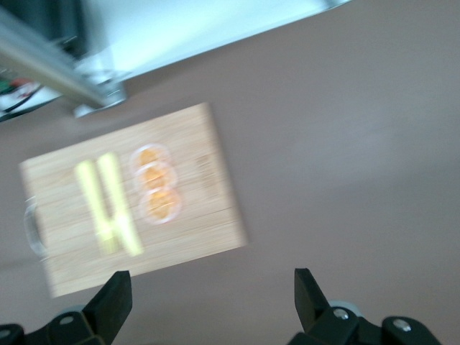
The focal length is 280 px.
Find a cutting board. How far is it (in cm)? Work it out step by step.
Pixel: (206, 228)
Edge pixels: (37, 226), (226, 173)
Apparent span = sqrt((226 - 37)^2 + (226 - 173)^2) = 196 px
Actual span: about 33.6 cm
Depth = focal length * actual span / apparent span = 280 * 33.6 / 196 = 48.0 cm
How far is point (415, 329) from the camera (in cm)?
9.2
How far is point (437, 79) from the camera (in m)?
0.437
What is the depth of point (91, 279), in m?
0.454
